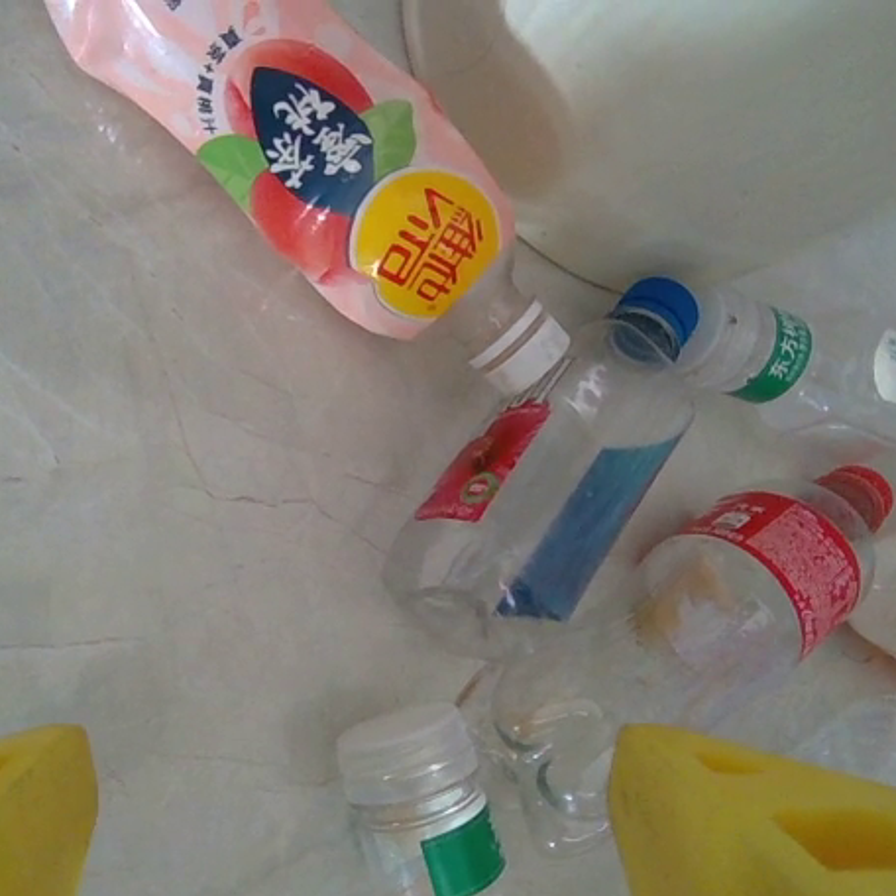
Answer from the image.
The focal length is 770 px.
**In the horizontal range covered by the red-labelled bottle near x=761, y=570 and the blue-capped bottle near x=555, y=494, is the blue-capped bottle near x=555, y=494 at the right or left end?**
left

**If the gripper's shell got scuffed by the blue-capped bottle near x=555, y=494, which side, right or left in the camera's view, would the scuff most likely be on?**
right

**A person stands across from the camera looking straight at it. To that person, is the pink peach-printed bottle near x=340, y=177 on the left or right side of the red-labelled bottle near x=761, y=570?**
right

